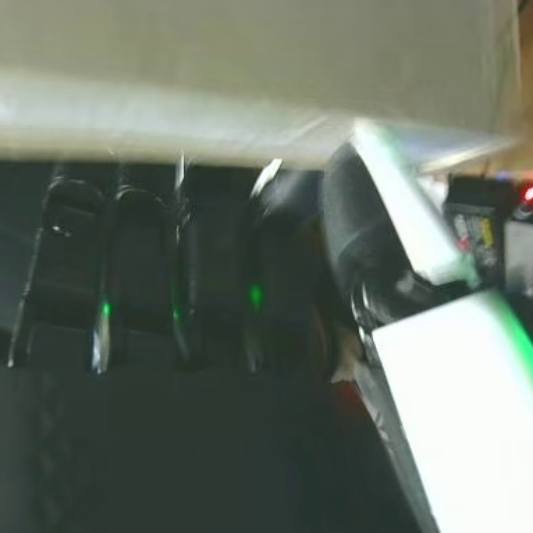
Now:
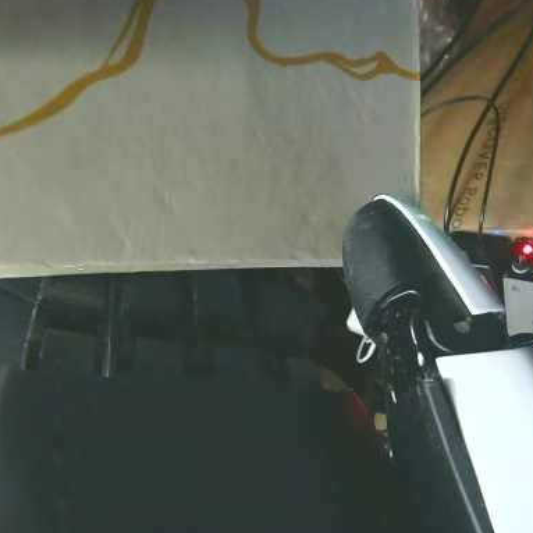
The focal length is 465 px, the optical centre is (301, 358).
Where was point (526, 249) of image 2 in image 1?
[531, 193]
